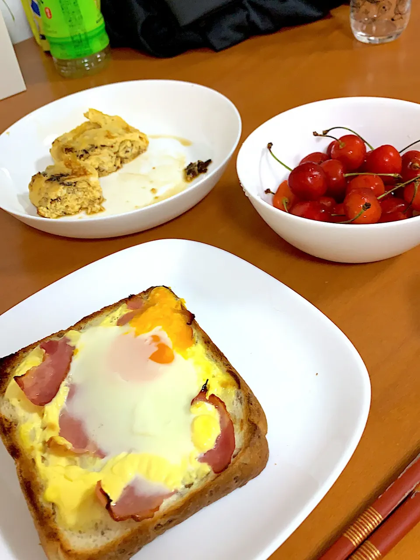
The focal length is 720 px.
Question: How distant is the bacon slice located at (x=223, y=437) from the cherry stem located at (x=378, y=174), in inches? A rough figure will do. Number only.
Answer: 7

Question: Does the bacon slice located at (x=223, y=437) measure wider than 1.8 inches across? (Y/N)
Answer: N

Question: Let me know the depth of the bacon slice located at (x=223, y=437). I need it in inches. A rough figure will do. Number only.
Answer: 13

Question: Give me the depth of the cherry stem located at (x=378, y=174). I need it in inches. A rough figure will do. Number only.
Answer: 16

